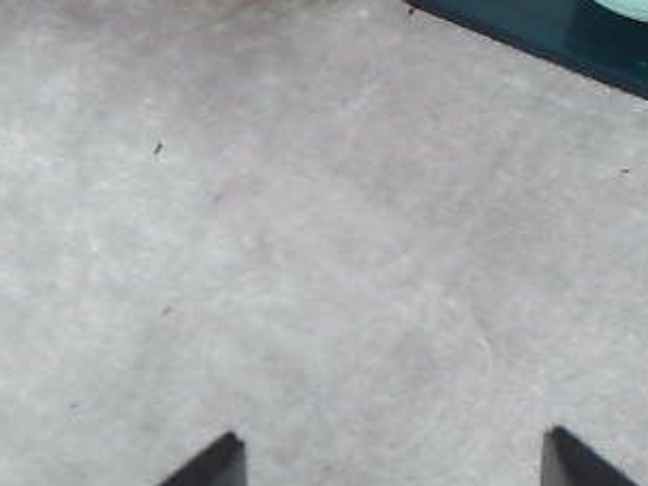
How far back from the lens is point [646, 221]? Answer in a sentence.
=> In camera coordinates, point [646, 221] has a depth of 314 mm.
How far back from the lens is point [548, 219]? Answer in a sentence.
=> In camera coordinates, point [548, 219] has a depth of 328 mm.
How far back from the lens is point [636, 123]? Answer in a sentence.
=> In camera coordinates, point [636, 123] has a depth of 331 mm.
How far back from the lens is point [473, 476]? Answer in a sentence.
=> In camera coordinates, point [473, 476] has a depth of 303 mm.
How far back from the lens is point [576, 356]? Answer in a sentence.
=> In camera coordinates, point [576, 356] has a depth of 305 mm.
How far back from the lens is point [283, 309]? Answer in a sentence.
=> In camera coordinates, point [283, 309] has a depth of 356 mm.
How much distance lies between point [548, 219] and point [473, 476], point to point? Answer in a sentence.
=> Taking depth into account, point [548, 219] and point [473, 476] are 91 mm apart.
